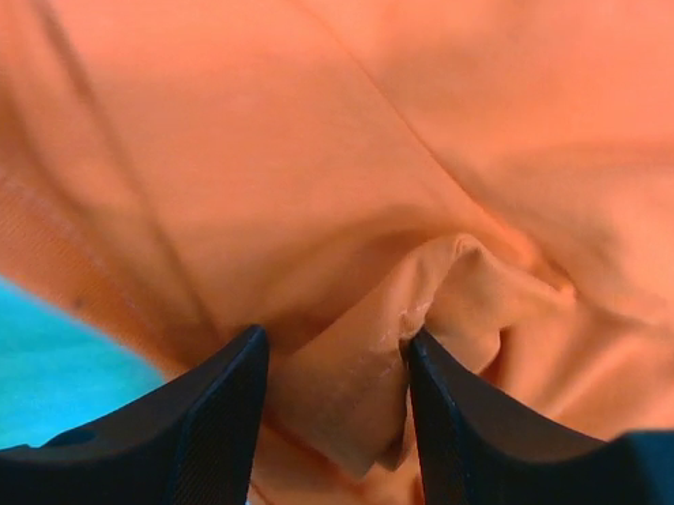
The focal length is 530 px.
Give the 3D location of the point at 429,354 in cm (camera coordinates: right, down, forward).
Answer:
(2.0, 2.2, 11.6)

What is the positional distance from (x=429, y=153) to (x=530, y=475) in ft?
0.408

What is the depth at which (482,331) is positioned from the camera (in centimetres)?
15.9

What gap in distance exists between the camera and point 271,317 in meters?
0.155

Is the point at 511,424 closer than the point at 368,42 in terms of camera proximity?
Yes

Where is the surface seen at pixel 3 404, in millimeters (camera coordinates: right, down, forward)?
(-89, 41, 142)

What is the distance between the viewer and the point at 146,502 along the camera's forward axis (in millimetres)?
63

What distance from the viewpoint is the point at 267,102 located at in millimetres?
149

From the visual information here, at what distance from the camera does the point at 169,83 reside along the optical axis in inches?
5.63

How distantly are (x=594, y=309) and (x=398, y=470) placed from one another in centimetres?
8.4

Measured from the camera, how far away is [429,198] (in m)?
0.156

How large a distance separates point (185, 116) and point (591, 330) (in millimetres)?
145

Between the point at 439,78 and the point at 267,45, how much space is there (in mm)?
50

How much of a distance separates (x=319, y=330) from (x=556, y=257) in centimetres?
8.0

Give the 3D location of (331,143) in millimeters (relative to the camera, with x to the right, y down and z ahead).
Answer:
(-1, -31, 152)

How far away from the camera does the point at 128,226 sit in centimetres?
14.5

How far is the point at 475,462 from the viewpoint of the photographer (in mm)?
62

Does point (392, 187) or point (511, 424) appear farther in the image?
point (392, 187)

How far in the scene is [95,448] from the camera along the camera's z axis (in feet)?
0.215

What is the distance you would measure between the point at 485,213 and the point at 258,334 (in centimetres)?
7.9

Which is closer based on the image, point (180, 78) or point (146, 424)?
point (146, 424)
